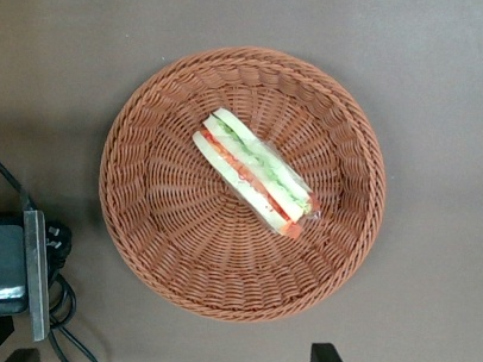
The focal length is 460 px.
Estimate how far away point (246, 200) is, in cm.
41.3
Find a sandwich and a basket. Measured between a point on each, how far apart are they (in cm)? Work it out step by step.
Sandwich: pixel (253, 172), depth: about 41.8 cm
Basket: pixel (357, 212), depth: about 48.4 cm
Offset in the image plane: about 11.7 cm
Depth offset = 48.4 - 41.8 = 6.6 cm
Straight-line distance = sqrt(offset in the image plane^2 + depth offset^2) = sqrt(11.7^2 + 6.6^2) = 13.4 cm
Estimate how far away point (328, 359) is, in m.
0.13
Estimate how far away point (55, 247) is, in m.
0.52
